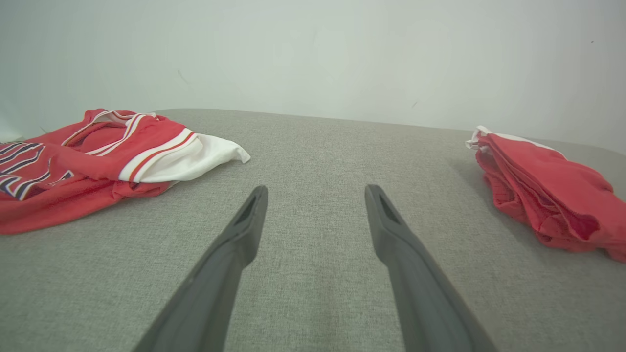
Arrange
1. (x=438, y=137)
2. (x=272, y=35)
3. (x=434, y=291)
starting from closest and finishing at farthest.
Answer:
(x=434, y=291) < (x=438, y=137) < (x=272, y=35)

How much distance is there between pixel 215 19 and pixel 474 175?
0.600m

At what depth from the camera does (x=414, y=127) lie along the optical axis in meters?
0.447

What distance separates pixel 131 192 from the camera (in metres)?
0.213

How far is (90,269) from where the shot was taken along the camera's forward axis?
178 millimetres

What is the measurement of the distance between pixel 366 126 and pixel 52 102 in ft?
2.831

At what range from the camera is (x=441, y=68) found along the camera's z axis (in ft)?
1.844

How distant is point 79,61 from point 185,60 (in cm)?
28.2

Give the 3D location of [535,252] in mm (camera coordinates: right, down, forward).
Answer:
(209, 62, 214)

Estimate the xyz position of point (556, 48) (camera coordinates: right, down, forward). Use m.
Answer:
(0.579, -0.330, 0.524)

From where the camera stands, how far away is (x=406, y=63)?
56.0 centimetres

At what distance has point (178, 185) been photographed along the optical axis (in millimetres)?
252

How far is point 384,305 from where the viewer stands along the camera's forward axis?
17.4 cm

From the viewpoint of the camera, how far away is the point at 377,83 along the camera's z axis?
0.586 m

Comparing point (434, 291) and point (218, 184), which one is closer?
point (434, 291)

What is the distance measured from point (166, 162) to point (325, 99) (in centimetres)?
46.3

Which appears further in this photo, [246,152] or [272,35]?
[272,35]

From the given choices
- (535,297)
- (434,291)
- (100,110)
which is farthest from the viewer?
(100,110)

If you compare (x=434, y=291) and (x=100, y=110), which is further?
(x=100, y=110)

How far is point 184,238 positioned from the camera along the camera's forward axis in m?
0.203

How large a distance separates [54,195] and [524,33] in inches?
33.89

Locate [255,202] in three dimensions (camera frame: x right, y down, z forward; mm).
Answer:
(-23, 6, 93)

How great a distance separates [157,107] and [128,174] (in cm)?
53.0
